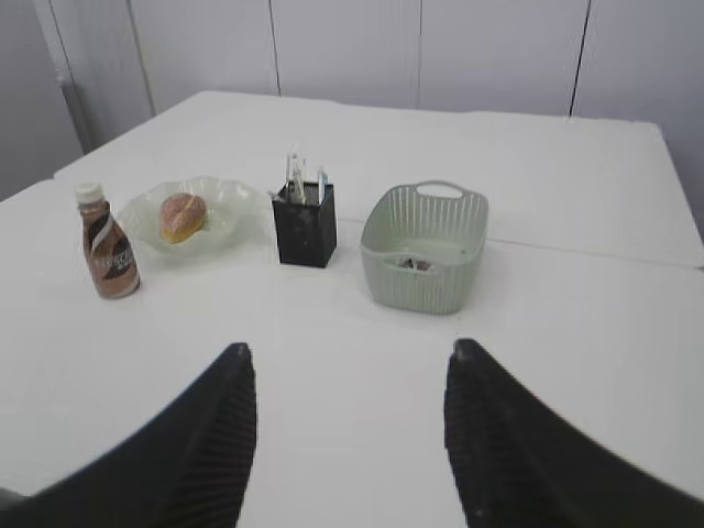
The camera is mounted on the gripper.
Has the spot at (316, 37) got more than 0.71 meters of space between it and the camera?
Yep.

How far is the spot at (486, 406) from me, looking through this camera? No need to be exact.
9 centimeters.

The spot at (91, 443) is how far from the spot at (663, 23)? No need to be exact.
131 centimeters.

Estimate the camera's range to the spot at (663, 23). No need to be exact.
117 centimeters.

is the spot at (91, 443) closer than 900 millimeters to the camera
Yep.

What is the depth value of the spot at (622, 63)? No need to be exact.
124 centimeters.

